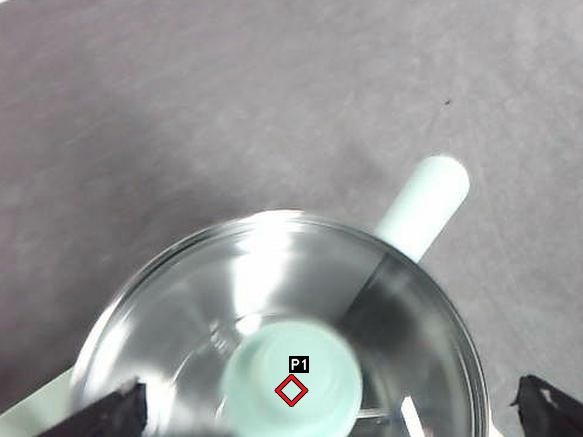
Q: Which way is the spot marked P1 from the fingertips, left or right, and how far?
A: 1.4 cm to the left
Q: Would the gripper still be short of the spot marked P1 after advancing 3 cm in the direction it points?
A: yes
